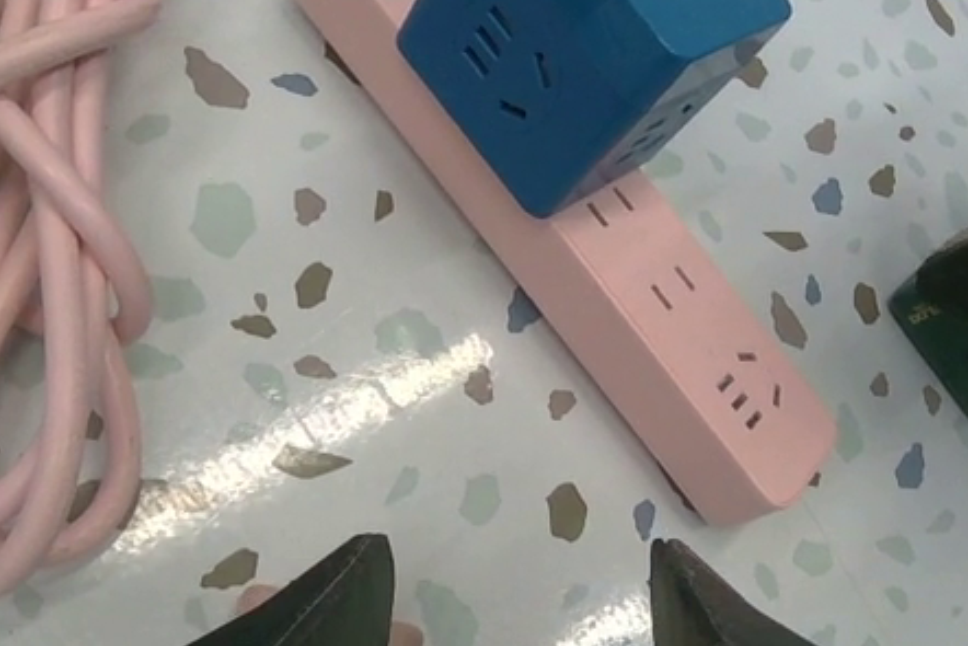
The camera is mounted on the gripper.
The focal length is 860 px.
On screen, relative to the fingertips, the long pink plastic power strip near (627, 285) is higher.
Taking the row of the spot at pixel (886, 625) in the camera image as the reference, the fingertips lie above it.
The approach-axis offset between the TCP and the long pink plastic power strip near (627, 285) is 9.5 centimetres.
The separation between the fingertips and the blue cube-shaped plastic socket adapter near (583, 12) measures 11.5 centimetres.
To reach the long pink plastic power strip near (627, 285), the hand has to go right.
